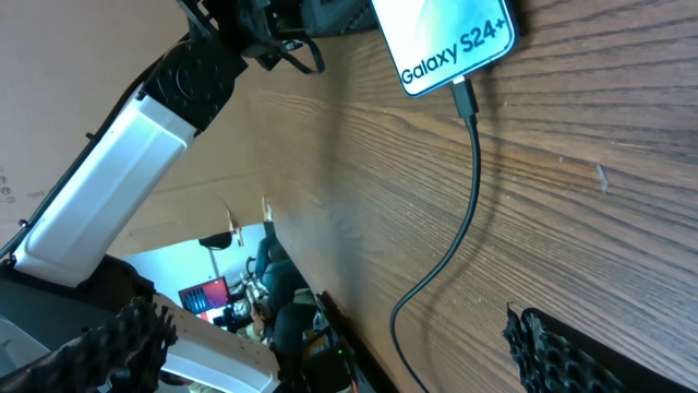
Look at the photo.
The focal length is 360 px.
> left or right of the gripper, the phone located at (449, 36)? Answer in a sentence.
To reach the phone located at (449, 36), the hand has to go right.
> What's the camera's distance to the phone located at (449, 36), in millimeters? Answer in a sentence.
The phone located at (449, 36) appears at a camera distance of 186 mm.
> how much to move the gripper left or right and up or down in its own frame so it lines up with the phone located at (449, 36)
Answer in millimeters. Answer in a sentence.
Aligning the claw with the phone located at (449, 36) in the gripper's frame takes 54 mm right and 70 mm up.
